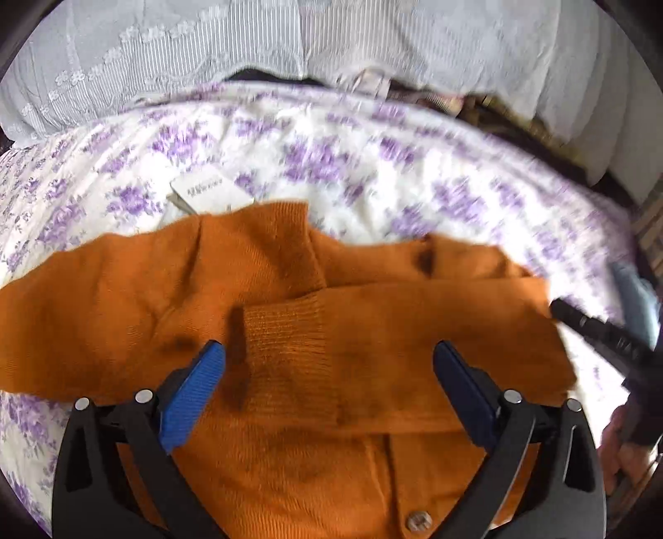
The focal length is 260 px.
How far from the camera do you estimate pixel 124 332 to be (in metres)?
0.105

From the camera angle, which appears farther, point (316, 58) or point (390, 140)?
point (316, 58)

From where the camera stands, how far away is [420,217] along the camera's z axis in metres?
0.218

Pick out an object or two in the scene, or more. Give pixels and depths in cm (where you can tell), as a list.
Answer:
- small orange knit cardigan (289,314): 13.0 cm
- white paper tag (211,192): 19.8 cm
- button (419,520)

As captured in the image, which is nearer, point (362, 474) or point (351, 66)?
point (362, 474)

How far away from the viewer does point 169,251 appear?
0.147 metres

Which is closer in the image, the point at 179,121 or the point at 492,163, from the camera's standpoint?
the point at 179,121

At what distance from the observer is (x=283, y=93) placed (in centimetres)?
27.6

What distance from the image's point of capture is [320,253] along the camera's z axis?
0.152 m

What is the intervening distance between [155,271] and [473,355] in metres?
0.205

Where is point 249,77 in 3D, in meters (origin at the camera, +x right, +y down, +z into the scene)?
(-0.139, -0.342, 0.336)

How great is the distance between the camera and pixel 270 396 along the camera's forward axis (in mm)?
104

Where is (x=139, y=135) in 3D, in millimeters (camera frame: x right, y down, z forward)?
(-226, -163, 209)

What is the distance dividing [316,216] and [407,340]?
4.61 inches

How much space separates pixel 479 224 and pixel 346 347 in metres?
0.199

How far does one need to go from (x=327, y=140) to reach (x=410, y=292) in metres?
0.186

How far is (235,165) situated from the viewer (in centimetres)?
22.5

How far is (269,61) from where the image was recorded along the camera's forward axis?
32.0 centimetres
